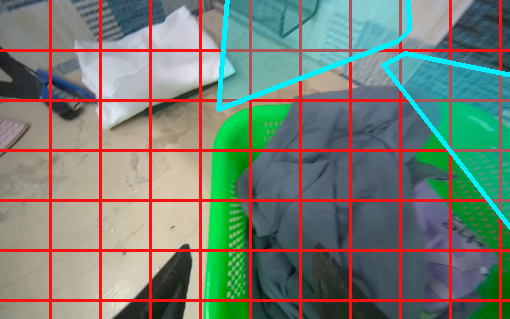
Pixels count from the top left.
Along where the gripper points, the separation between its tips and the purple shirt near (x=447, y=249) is 0.063 m.
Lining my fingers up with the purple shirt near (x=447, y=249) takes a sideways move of 0.207 m right.
